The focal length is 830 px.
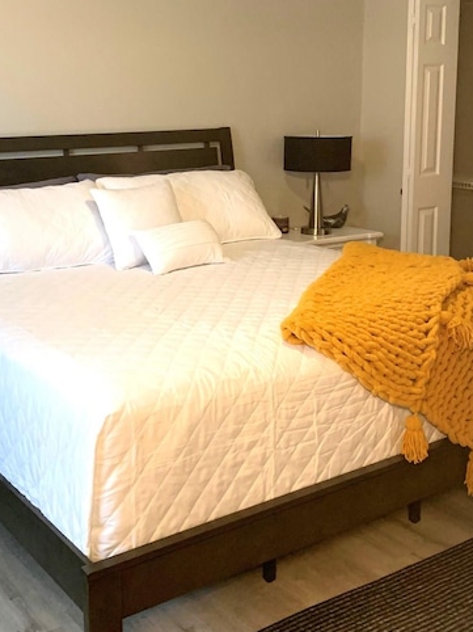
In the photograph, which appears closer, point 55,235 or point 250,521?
point 250,521

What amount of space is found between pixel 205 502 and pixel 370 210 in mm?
3399

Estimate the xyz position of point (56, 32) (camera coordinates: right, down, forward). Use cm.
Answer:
(-85, -134, 382)

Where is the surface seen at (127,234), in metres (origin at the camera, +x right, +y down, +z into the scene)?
(-0.45, -0.34, 3.45)

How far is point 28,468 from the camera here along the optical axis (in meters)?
2.25

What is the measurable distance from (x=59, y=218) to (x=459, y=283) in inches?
64.7

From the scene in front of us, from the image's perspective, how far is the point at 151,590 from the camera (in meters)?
2.10

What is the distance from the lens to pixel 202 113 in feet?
14.5

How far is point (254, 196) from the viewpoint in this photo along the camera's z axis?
4.15 meters

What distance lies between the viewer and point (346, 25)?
194 inches

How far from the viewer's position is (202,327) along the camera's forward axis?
2.56m

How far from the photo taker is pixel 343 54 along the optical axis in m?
4.97

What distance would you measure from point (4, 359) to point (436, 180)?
10.3 ft

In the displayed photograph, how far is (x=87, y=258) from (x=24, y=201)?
0.36 m

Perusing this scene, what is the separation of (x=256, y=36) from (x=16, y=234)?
2.00 meters

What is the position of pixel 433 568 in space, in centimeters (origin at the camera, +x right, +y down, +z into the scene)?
(60, 78, 269)

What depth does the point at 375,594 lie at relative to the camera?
2.54m

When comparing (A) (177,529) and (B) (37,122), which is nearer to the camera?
(A) (177,529)

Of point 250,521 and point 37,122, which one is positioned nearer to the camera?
point 250,521

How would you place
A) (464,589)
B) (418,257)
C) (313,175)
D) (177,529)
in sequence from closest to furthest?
(177,529)
(464,589)
(418,257)
(313,175)

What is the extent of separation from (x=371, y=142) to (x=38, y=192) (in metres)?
2.37

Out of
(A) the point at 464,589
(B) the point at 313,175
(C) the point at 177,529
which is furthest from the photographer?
(B) the point at 313,175

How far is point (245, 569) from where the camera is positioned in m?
2.29
